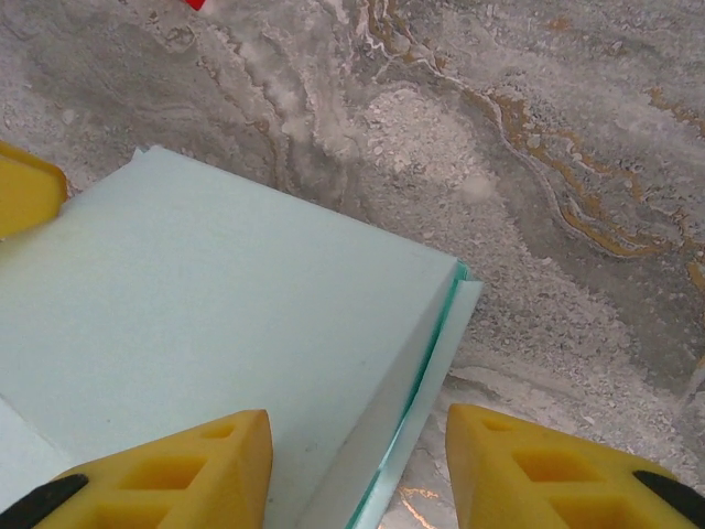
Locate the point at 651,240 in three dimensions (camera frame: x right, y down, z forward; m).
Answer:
(0.106, -0.009, 0.152)

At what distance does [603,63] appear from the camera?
165 millimetres

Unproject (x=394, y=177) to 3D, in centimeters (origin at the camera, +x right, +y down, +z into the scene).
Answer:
(1.8, -3.8, 19.0)

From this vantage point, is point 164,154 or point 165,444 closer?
point 165,444

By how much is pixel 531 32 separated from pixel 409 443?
0.168 meters

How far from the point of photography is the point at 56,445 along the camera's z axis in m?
0.101

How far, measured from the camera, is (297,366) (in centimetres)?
11.3

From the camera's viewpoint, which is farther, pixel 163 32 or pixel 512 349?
pixel 163 32

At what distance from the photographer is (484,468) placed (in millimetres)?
69

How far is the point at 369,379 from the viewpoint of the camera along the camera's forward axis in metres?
0.110

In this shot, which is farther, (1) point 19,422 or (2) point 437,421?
(2) point 437,421

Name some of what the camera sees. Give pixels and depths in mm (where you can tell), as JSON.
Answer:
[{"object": "lid", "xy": [221, 310], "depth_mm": 125}, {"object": "red block", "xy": [196, 3]}]

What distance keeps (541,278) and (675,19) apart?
10.8 centimetres

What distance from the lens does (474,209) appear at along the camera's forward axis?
17.6 cm

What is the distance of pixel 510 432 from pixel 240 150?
192mm

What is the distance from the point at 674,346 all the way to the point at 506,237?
0.067m

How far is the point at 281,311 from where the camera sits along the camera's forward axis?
12.4 cm

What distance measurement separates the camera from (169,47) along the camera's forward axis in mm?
252
